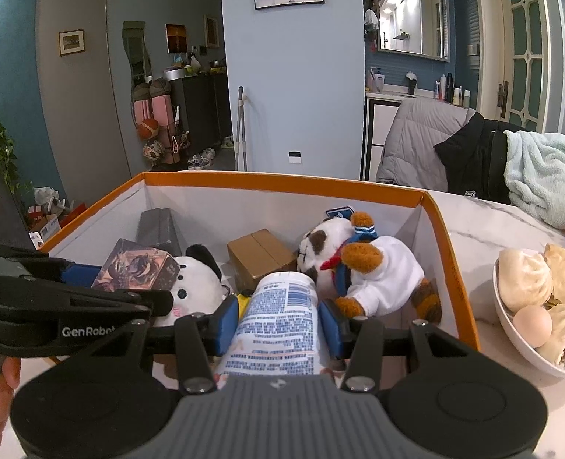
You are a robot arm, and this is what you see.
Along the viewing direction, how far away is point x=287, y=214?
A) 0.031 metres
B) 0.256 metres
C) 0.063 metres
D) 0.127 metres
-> B)
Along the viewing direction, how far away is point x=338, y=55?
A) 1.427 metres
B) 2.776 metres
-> A)
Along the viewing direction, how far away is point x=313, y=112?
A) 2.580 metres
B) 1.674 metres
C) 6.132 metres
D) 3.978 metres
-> B)
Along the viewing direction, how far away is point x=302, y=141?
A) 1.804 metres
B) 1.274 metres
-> A)
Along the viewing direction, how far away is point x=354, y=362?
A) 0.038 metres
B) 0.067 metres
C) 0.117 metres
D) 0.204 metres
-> B)
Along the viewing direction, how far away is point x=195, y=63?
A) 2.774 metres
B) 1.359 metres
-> A)
